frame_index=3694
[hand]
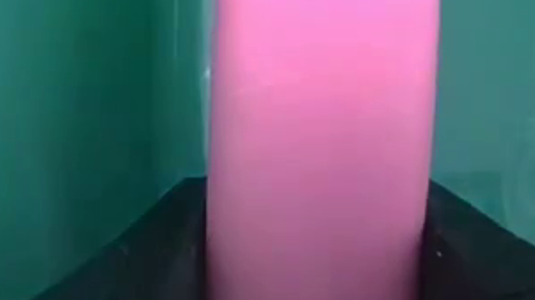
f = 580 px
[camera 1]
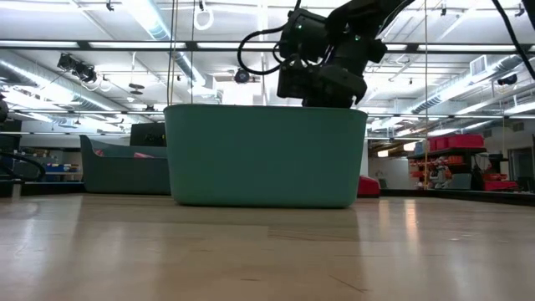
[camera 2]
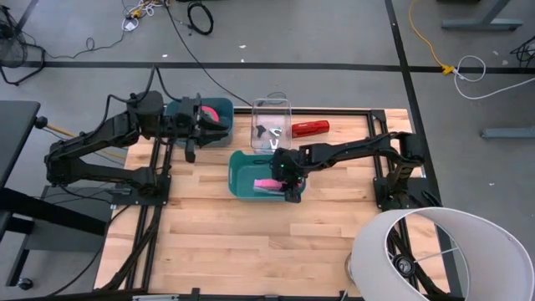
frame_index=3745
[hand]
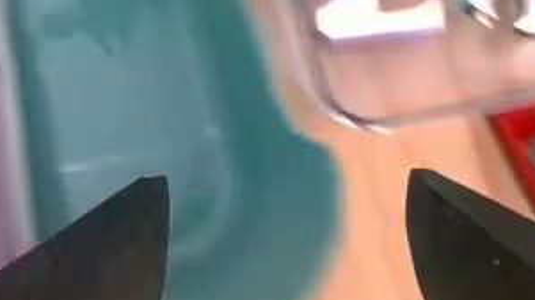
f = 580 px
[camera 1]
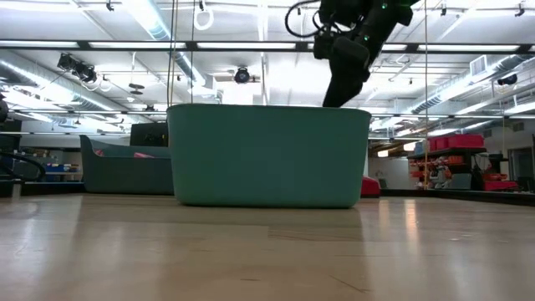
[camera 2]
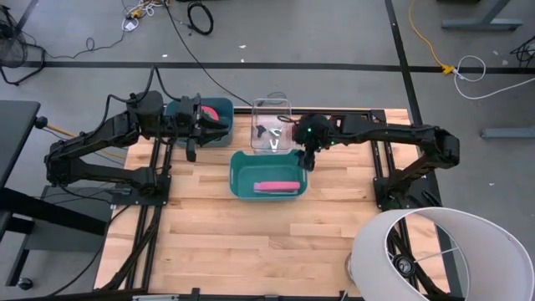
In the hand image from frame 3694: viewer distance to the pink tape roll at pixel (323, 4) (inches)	3
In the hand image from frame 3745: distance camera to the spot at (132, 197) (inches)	3
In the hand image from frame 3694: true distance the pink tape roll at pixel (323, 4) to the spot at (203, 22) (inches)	3
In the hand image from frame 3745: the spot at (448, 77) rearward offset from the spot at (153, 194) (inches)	8
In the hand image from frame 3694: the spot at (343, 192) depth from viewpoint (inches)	3
